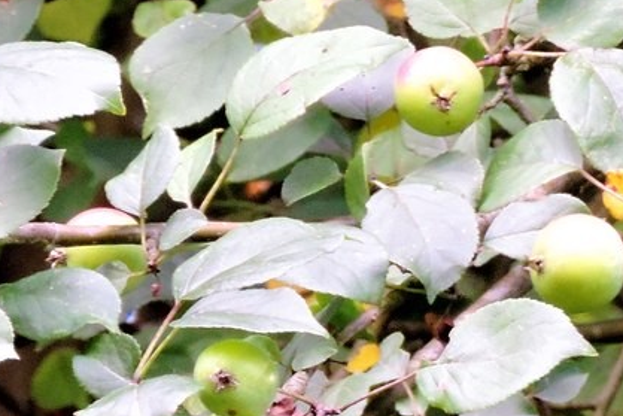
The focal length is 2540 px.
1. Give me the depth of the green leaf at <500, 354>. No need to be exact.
82 cm.
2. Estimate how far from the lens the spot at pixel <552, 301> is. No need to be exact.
85 cm.
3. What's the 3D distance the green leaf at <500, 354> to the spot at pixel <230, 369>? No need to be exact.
9 cm.
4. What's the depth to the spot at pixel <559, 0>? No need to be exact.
90 cm.
